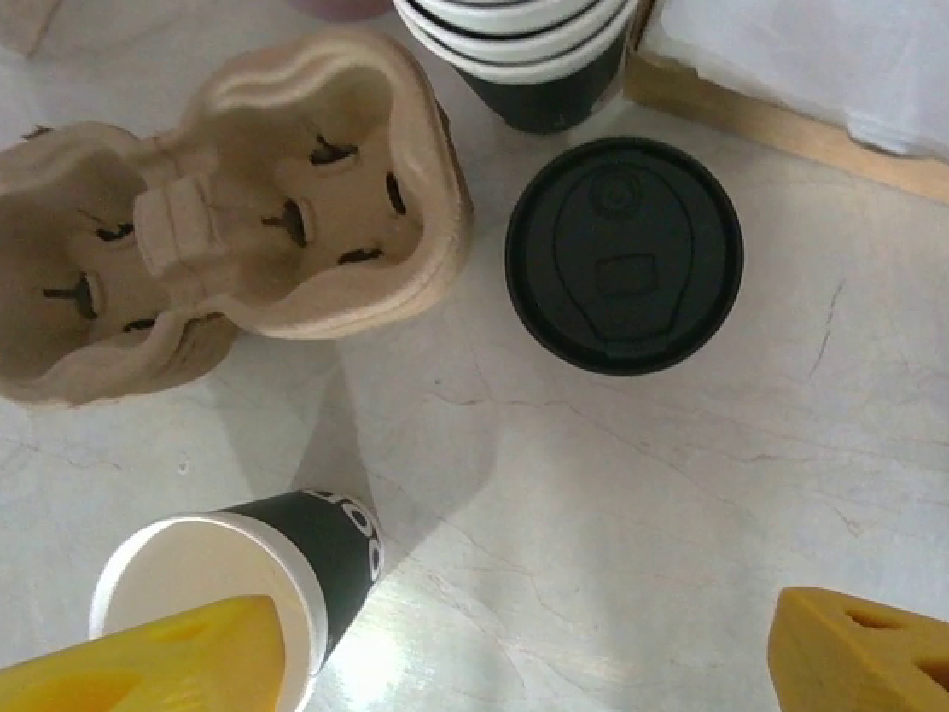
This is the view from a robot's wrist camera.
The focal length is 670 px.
Input: does the gripper need to shift right to line up with the lone lidless dark paper cup at pixel (231, 572)
(Y/N)
Output: N
Input: Say whether the brown pulp carrier at pixel (214, 222) is left of the gripper. (Y/N)
Output: Y
Input: Operator here: in the gripper camera, should I jog up or down to aim at the brown pulp carrier at pixel (214, 222)?
Output: up
Input: What's the along-axis gap between the gripper tips and the lone lidless dark paper cup at pixel (231, 572) (millimeters)?
Output: approximately 115 millimetres
